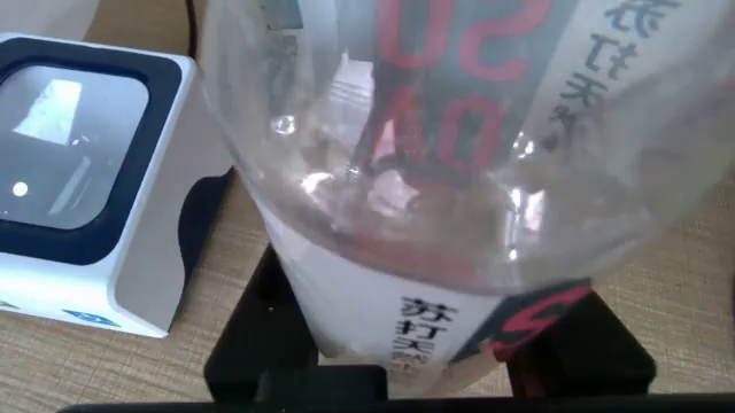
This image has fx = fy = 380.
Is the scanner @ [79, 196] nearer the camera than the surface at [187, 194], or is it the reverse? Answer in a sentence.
The nearer one is the scanner @ [79, 196].
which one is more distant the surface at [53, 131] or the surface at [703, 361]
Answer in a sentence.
That's the surface at [703, 361].
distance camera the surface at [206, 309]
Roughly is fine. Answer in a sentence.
It's 7 in away.
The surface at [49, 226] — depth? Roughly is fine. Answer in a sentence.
Its depth is about 5 in.
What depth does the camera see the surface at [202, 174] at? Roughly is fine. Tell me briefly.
Estimated at 7 in.
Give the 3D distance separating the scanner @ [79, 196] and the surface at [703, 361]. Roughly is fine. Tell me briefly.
About 11 in.
